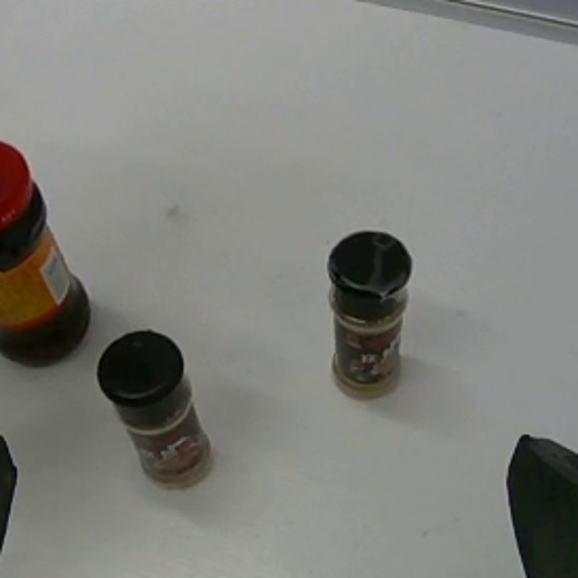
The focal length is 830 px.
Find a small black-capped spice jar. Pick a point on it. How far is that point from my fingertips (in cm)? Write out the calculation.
Where the fingertips would meet: at (254, 453), depth: about 14.9 cm
Small black-capped spice jar: at (142, 370), depth: about 38.3 cm
Ahead = object depth - fingertip depth = 38.3 - 14.9 = 23.4 cm
Right of the fingertips: about -5.2 cm
Down from the fingertips: about -0.5 cm
Straight-line distance = sqrt(ahead^2 + right^2 + down^2) = sqrt(23.4^2 + (-5.2)^2 + (-0.5)^2) = 24.0 cm
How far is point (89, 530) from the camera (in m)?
0.452
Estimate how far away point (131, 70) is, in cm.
65.5
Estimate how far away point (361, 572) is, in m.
0.426
